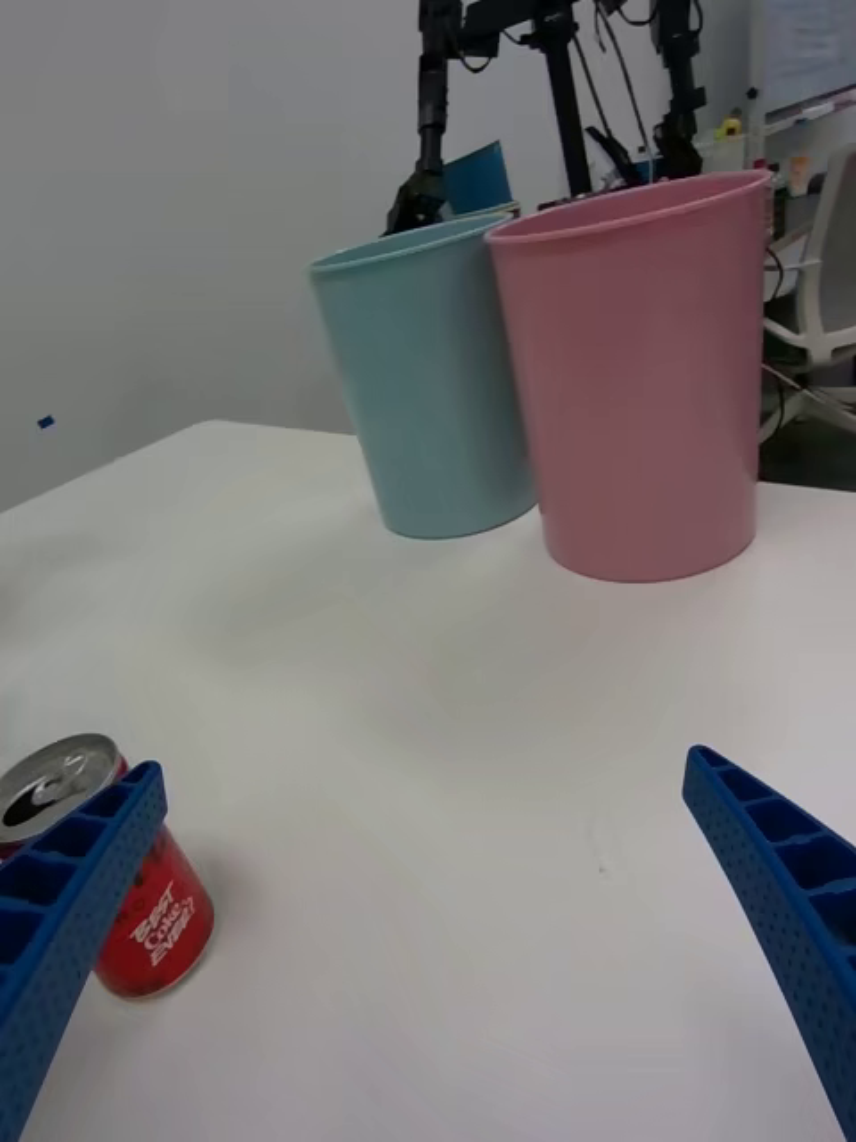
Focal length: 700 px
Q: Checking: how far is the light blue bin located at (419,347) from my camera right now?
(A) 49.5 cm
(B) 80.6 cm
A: A
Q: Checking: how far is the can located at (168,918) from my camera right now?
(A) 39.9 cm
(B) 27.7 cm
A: B
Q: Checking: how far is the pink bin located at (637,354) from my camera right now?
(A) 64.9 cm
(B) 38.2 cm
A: B
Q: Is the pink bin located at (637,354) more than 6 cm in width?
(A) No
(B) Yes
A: B
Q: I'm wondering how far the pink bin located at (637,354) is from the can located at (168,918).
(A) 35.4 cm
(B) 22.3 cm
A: A
